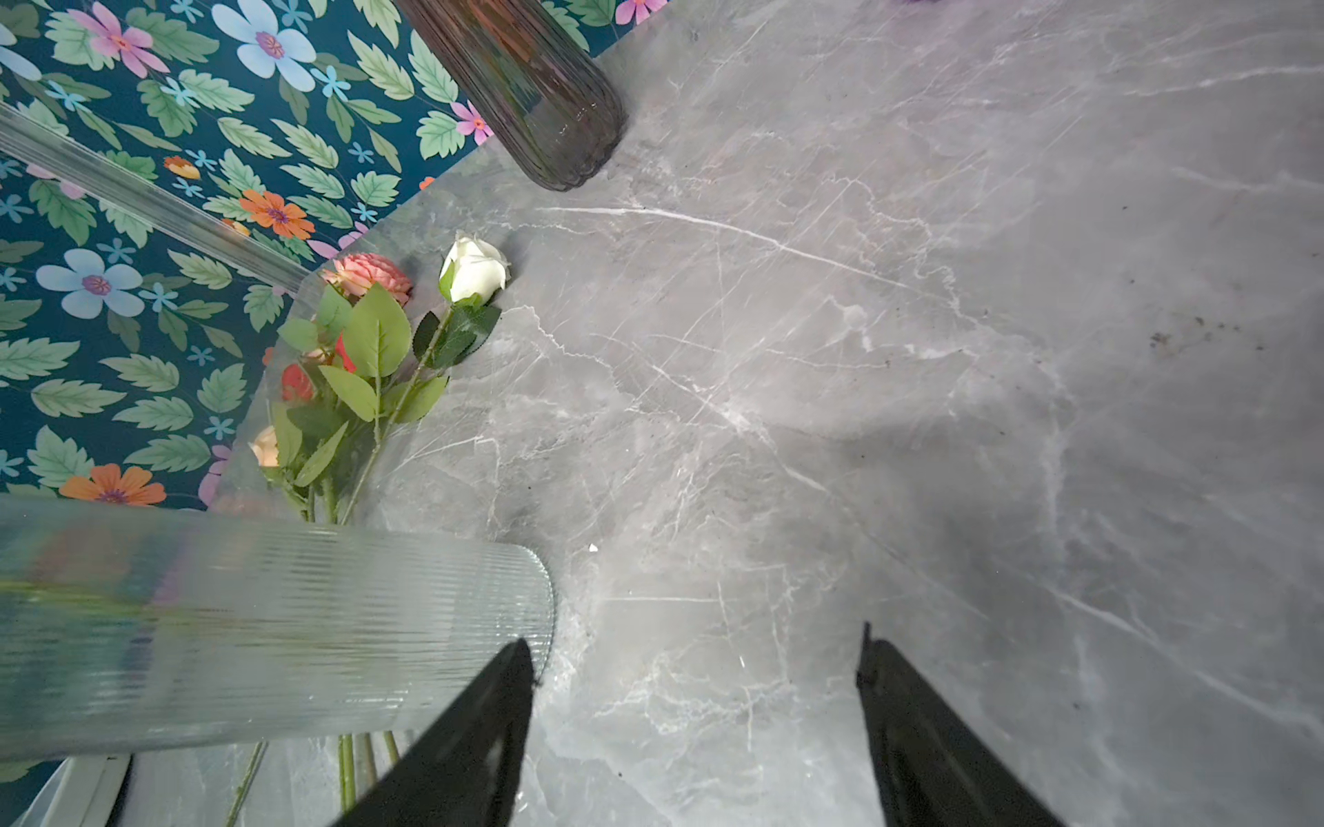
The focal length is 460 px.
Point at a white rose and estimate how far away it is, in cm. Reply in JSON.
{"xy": [480, 262], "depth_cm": 37.3}
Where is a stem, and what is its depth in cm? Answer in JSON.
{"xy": [241, 799], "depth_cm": 33.1}
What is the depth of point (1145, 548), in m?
0.143
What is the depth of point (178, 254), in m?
0.685
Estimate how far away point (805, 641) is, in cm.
18.3
